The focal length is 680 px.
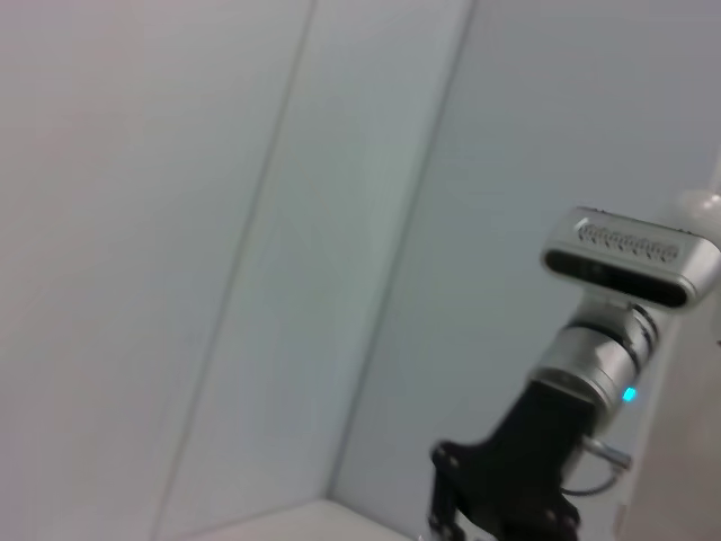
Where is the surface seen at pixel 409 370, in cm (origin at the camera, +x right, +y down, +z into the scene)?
(8.4, 14.4, 101.8)

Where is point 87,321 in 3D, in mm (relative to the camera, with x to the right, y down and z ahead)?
(-208, 38, 541)

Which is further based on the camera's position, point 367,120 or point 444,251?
point 444,251

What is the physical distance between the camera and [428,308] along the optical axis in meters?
1.018

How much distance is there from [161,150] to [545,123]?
2.015 ft

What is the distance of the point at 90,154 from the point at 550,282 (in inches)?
25.82

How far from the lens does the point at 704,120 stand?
2.981 feet

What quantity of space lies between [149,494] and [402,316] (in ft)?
1.562

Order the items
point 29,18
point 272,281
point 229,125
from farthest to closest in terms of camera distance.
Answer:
point 272,281, point 229,125, point 29,18

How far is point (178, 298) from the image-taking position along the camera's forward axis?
2.060ft

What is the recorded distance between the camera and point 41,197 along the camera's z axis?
1.560 ft

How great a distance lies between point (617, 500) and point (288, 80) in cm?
66.7

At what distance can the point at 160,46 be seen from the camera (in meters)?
0.533

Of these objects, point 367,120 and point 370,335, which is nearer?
point 367,120

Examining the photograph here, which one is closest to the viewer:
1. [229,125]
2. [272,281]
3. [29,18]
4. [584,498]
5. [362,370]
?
[29,18]

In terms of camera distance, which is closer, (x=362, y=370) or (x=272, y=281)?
(x=272, y=281)

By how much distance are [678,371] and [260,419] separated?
141.5 centimetres

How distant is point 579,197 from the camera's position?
0.954 metres

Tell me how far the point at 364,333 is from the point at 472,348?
0.158 meters

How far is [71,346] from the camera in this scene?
1.757 feet

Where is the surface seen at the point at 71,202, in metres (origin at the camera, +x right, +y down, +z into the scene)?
(-0.203, -0.051, 0.499)

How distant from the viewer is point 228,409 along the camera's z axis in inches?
29.57

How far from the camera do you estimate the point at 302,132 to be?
738 mm
